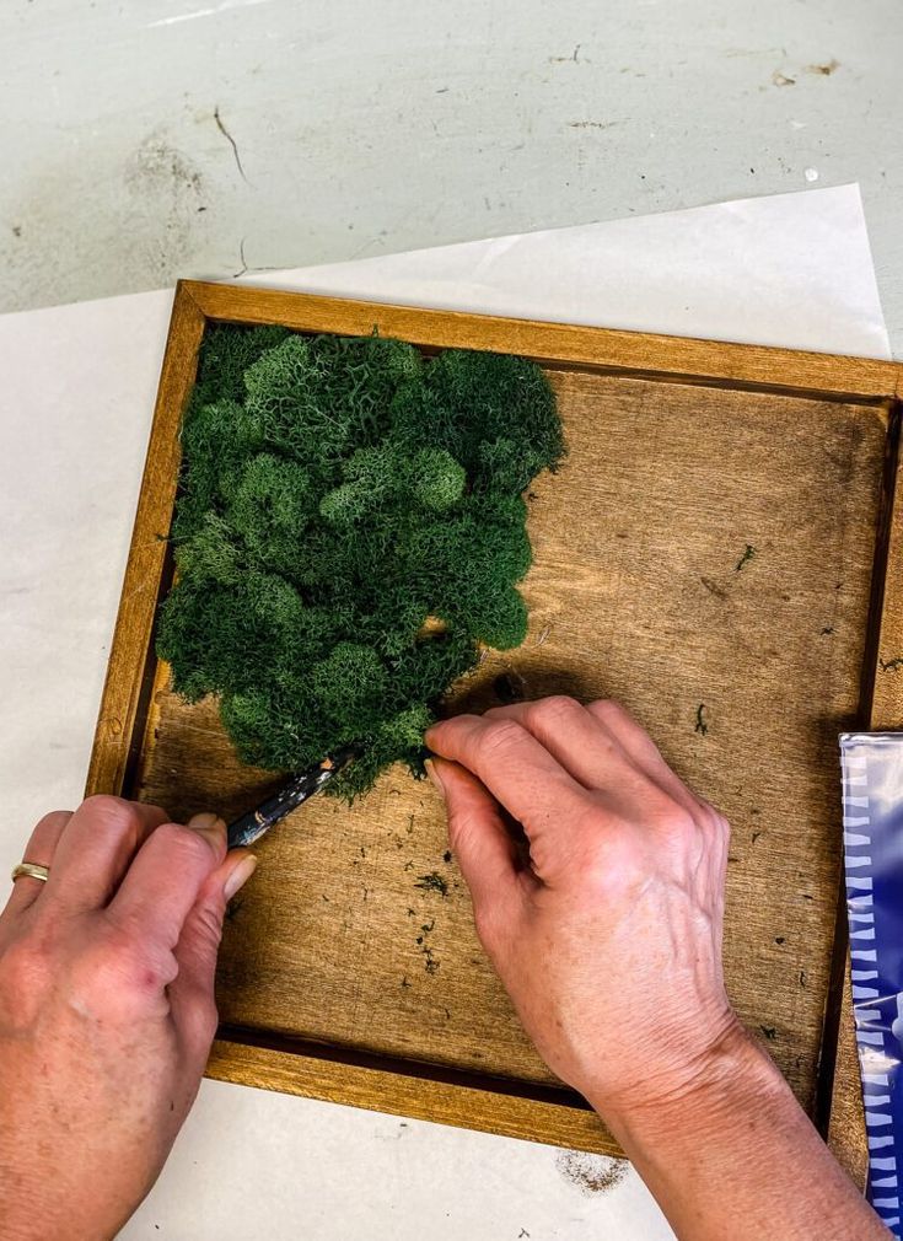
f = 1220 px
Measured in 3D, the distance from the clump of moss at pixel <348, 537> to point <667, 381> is 15.0 cm.
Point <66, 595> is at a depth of 54.6 cm.
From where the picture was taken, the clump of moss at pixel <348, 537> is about 47.7 cm away.
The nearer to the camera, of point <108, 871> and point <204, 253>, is point <108, 871>.
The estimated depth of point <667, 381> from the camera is 50.9 cm.
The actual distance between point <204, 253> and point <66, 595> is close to 17.0 cm.
